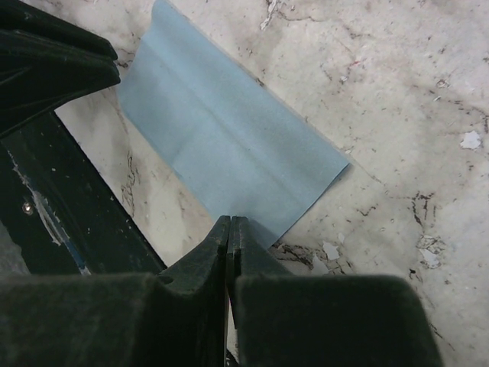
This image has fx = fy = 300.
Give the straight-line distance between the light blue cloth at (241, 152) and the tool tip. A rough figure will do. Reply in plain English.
Straight-line range from the fingertips to the light blue cloth: 35 millimetres.
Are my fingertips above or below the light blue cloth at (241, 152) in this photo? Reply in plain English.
In the photo, the fingertips are below the light blue cloth at (241, 152).
